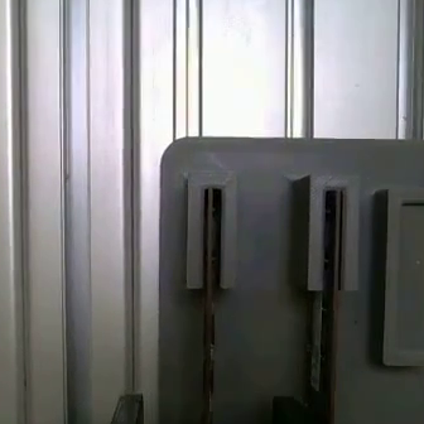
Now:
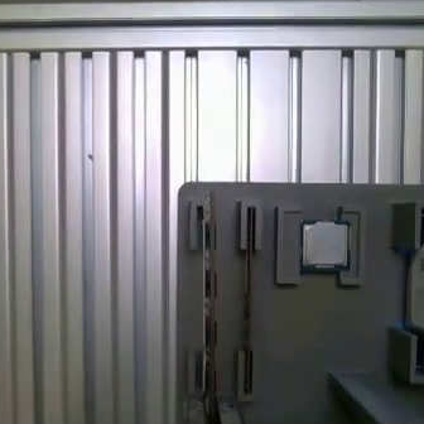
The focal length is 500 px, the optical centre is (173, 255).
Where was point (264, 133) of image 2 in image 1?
[347, 32]
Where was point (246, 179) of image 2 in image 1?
[309, 133]
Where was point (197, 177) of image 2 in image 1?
[200, 129]
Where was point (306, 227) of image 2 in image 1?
out of view
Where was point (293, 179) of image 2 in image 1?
[409, 133]
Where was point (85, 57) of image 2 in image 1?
out of view
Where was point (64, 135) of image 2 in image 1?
out of view
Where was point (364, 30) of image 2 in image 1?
out of view
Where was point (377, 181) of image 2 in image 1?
out of view
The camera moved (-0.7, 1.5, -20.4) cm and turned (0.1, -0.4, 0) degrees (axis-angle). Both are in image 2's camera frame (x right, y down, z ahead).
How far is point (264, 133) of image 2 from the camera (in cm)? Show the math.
Match in image 1: (347, 32)
Lens distortion: small
Corrected for the turn = (347, 32) rotated by (-0.1, 0.4, 0) degrees = (351, 32)
Parallax in y = 32 - 133 = -101 px
Pixels from centre = 32 - 255 = -223 px
Depth = (focal length * move down - pixels from centre * move ahead) / parallax = (500 * 1.5 - (-223) * (-20.4)) / (-101) = (750 - 4549.2) / (-101) = -3799.2 / (-101) = 37.6 cm
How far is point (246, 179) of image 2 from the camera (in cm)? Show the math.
Match in image 1: (309, 133)
Lens distortion: small
Corrected for the turn = (309, 133) rotated by (-0.1, 0.4, 0) degrees = (313, 134)
Parallax in x = 313 - 246 = 67 px
Pixels from centre = 313 - 173 = 140 px
Depth = (focal length * move right - pixels from centre * move ahead) / parallax = (500 * (-0.7) - 140 * (-20.4)) / 67 = (-350 - (-2856)) / 67 = 2506 / 67 = 37.4 cm
